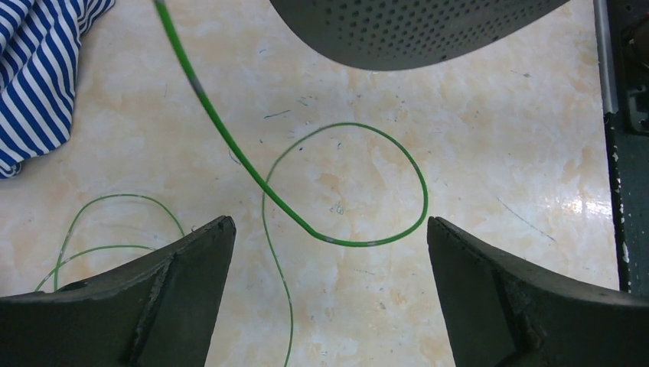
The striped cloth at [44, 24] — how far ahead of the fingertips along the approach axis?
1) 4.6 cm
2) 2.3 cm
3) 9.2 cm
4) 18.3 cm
4
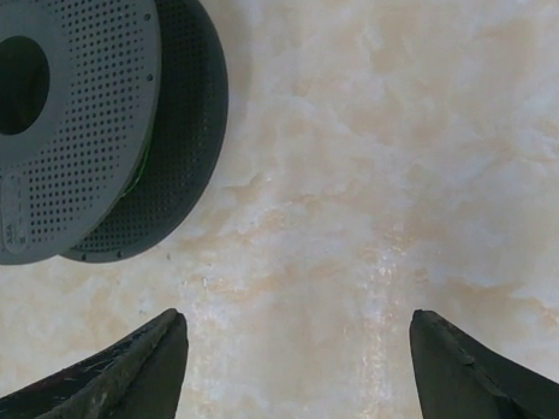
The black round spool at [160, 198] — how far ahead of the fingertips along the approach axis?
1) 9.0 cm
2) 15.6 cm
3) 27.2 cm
2
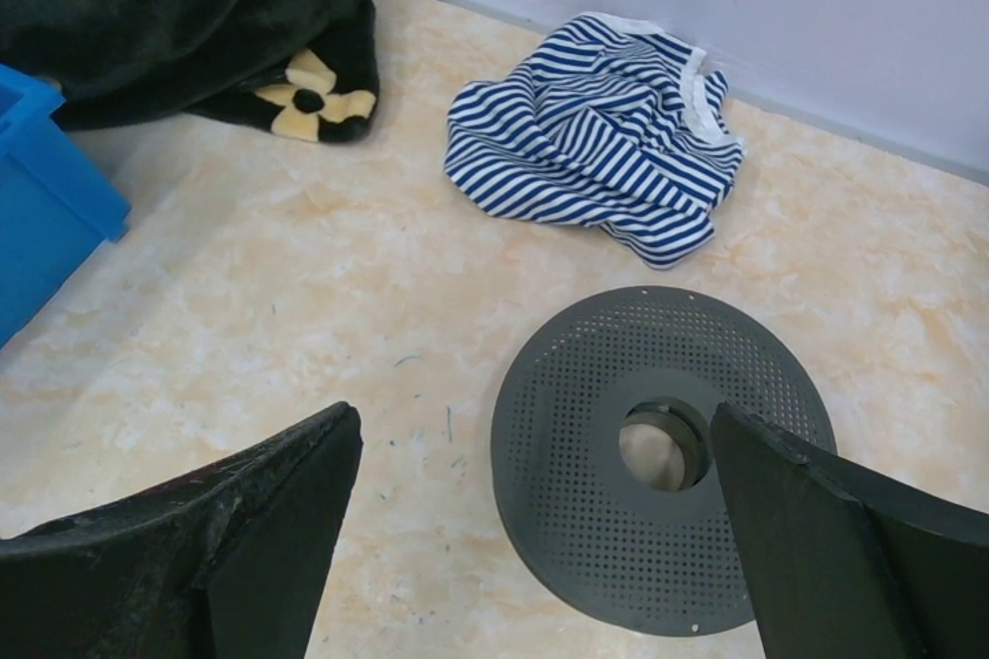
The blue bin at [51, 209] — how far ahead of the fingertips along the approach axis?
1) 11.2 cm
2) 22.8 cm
2
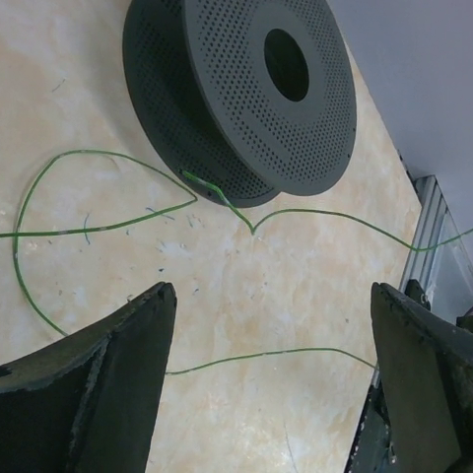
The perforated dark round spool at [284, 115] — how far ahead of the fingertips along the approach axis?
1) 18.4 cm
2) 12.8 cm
1
